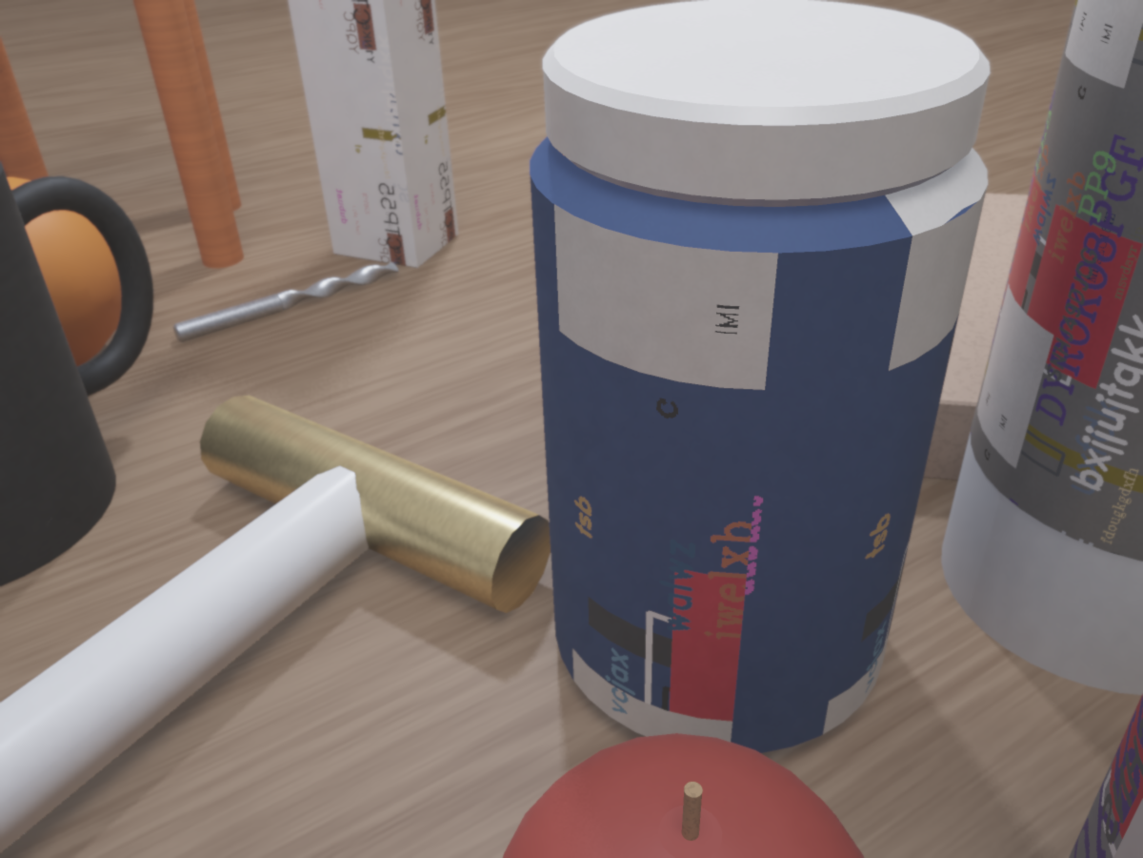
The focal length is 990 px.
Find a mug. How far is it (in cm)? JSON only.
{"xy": [46, 381], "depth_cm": 26.9}
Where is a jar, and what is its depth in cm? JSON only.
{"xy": [745, 346], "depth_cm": 15.7}
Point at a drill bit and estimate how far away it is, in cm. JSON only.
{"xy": [274, 303], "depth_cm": 39.7}
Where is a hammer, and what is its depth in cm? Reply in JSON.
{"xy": [254, 590], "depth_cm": 24.0}
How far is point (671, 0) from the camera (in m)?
0.857
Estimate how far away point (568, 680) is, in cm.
24.0
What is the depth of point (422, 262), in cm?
43.4
